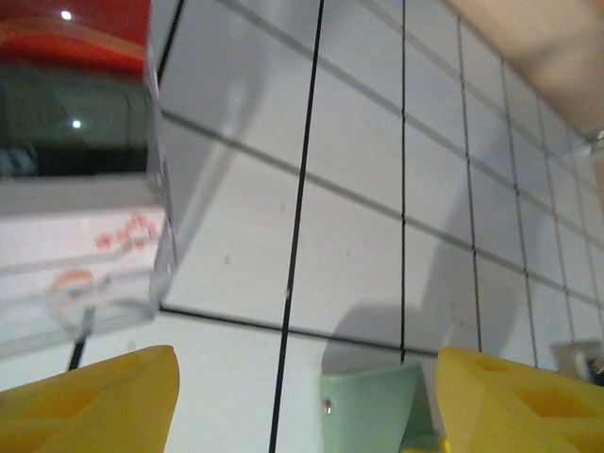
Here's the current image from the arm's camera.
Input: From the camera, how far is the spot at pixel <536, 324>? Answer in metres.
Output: 0.389
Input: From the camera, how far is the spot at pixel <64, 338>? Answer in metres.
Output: 0.151
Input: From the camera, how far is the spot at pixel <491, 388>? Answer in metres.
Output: 0.070
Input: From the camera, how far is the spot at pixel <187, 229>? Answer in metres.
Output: 0.192
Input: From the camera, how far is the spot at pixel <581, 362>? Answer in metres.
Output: 0.183
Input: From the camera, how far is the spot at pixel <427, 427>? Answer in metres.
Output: 0.237
